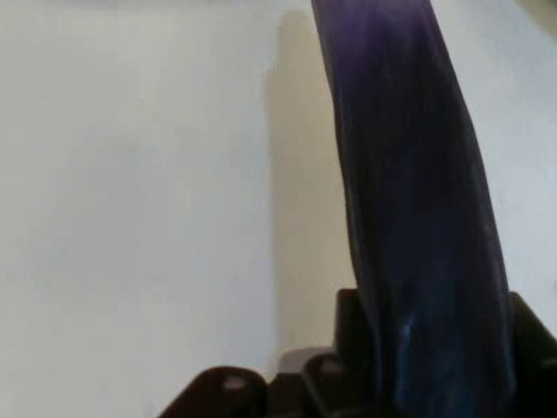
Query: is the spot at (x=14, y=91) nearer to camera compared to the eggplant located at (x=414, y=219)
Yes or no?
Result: no
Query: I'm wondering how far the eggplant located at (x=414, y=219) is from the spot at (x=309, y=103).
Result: about 6.1in
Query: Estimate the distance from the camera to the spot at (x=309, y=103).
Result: about 12.1in
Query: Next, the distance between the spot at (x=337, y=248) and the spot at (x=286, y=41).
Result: about 3.1in
